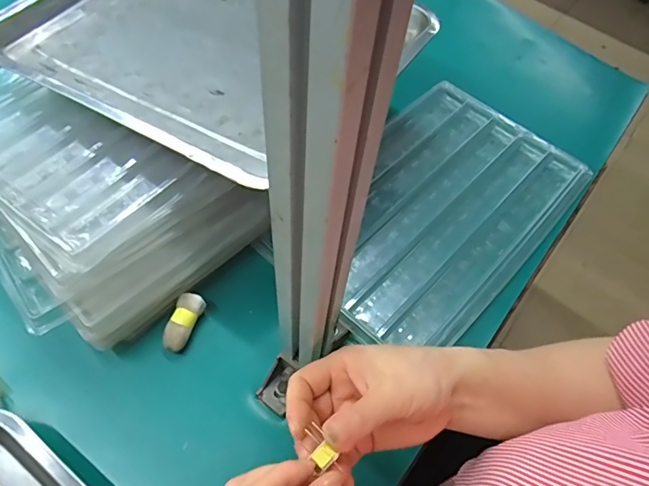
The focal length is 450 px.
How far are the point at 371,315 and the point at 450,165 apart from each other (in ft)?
0.646

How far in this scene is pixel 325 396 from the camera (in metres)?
0.290

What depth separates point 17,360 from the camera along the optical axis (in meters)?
0.386

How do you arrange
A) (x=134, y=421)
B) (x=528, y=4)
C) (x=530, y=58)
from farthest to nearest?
1. (x=528, y=4)
2. (x=530, y=58)
3. (x=134, y=421)

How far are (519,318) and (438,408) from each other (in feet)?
3.771

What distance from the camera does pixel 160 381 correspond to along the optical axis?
38.8cm

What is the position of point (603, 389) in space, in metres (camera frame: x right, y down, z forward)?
(0.193, 0.101, 0.314)

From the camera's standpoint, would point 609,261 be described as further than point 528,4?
No

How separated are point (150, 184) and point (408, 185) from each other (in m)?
0.262

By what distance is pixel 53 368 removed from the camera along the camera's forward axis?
388mm

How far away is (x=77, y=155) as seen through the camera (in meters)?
0.389

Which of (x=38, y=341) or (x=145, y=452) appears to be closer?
(x=145, y=452)

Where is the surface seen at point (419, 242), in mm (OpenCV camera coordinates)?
(95, -1, 452)

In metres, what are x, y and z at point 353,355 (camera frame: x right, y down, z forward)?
(0.019, 0.073, 0.294)

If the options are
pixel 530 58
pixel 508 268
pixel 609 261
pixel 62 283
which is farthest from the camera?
pixel 609 261

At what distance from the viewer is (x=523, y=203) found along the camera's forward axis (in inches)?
19.23

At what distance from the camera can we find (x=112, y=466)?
1.147 feet

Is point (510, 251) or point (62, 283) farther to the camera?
point (510, 251)

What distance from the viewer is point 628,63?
200.2cm

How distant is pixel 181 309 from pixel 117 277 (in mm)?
60

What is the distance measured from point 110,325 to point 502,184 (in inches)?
16.29

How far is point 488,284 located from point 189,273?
0.275m

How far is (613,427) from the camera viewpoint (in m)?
0.274
